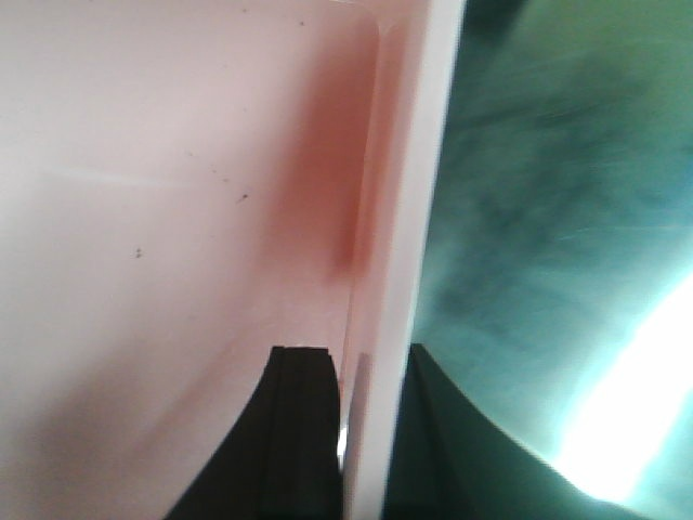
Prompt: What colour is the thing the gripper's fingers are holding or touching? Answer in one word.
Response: Pink

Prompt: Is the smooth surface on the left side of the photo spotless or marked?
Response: Marked with small dark specks

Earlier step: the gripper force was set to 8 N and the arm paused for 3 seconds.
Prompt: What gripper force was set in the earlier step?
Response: The gripper force was set to 8 N.

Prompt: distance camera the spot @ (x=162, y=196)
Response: 19.8 centimetres

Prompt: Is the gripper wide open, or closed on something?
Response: Closed on a thin edge

